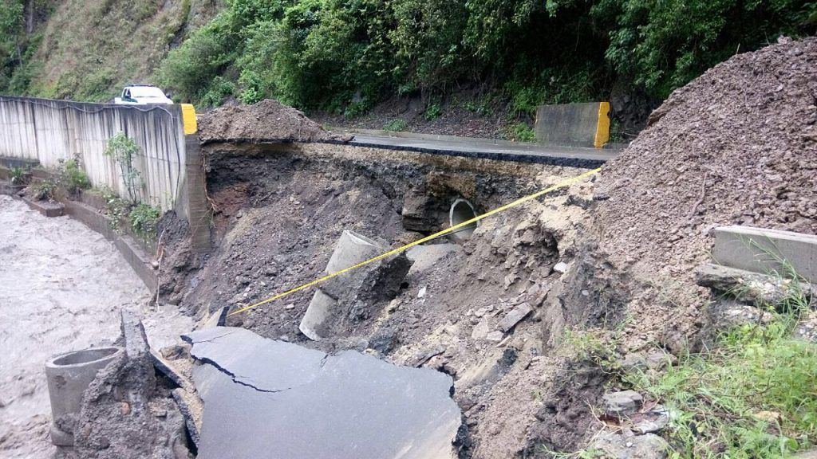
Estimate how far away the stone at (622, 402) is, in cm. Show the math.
Endpoints: (602, 407), (643, 401)
Real size ~ 18.6 cm
Size in pixels = sqrt((643 - 602)**2 + (407 - 401)**2) = 41 px
Focal length ~ 580 px
Distance from the camera = focal length * real size / size in pixels = 580 * 18.6 / 41 = 263.1 cm
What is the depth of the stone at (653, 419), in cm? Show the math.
Endpoints: (638, 433), (668, 410)
Real size ~ 15.8 cm
Size in pixels = sqrt((668 - 638)**2 + (433 - 410)**2) = 38 px
Distance from the camera = focal length * real size / size in pixels = 580 * 15.8 / 38 = 241.2 cm
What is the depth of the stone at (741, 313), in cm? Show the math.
Endpoints: (709, 317), (773, 314)
Real size ~ 30.4 cm
Size in pixels = sqrt((773 - 709)**2 + (317 - 314)**2) = 64 px
Distance from the camera = focal length * real size / size in pixels = 580 * 30.4 / 64 = 275.5 cm
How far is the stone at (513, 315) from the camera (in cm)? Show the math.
Endpoints: (500, 329), (529, 303)
Real size ~ 30.3 cm
Size in pixels = sqrt((529 - 500)**2 + (329 - 303)**2) = 39 px
Distance from the camera = focal length * real size / size in pixels = 580 * 30.3 / 39 = 450.6 cm
